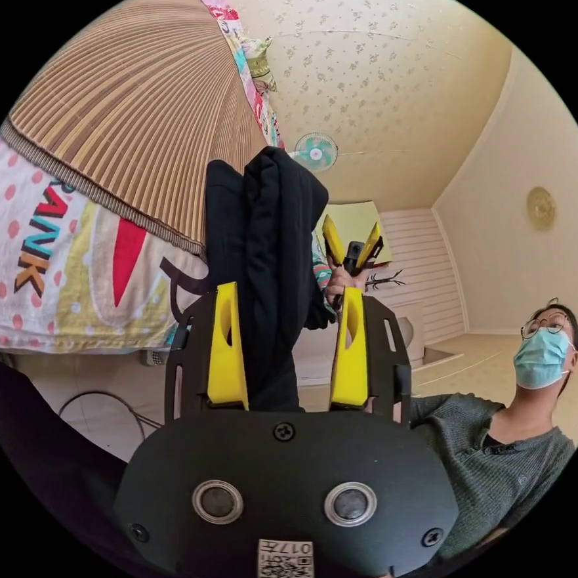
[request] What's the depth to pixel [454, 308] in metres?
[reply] around 2.27 meters
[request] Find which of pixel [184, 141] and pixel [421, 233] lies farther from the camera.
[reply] pixel [421, 233]
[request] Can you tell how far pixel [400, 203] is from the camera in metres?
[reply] around 2.46 meters
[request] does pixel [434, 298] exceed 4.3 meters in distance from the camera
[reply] nope
